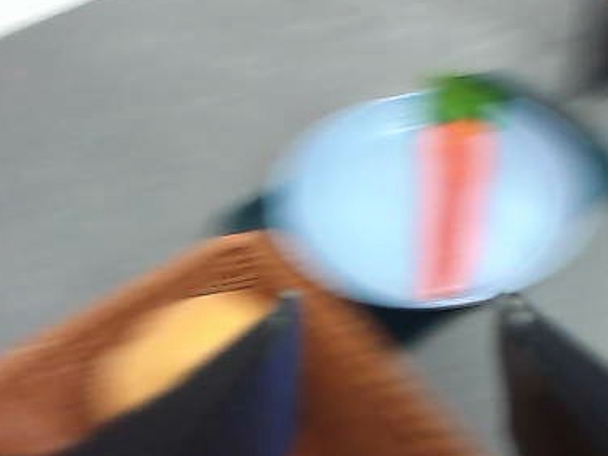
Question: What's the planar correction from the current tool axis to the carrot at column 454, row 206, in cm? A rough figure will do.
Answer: right by 4 centimetres; down by 13 centimetres

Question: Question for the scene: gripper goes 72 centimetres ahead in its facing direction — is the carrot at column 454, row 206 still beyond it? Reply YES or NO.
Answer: NO

